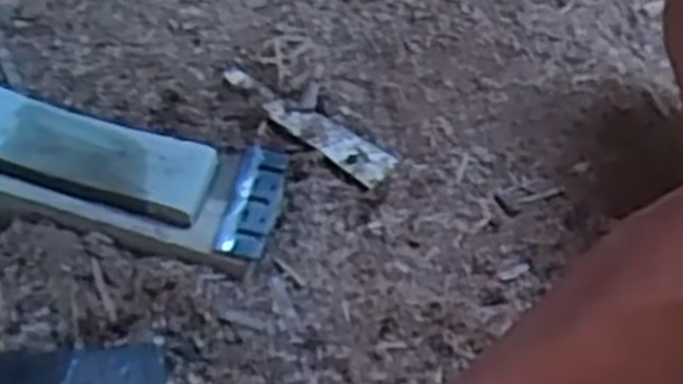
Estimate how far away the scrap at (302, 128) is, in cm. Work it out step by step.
Edges: (223, 72), (387, 177)
Actual span ~ 13.4 cm
Span in pixels = sqrt((387 - 223)**2 + (177 - 72)**2) = 195 px
Focal length ~ 1000 px
Depth = focal length * actual span / span in pixels = 1000 * 13.4 / 195 = 68.7 cm
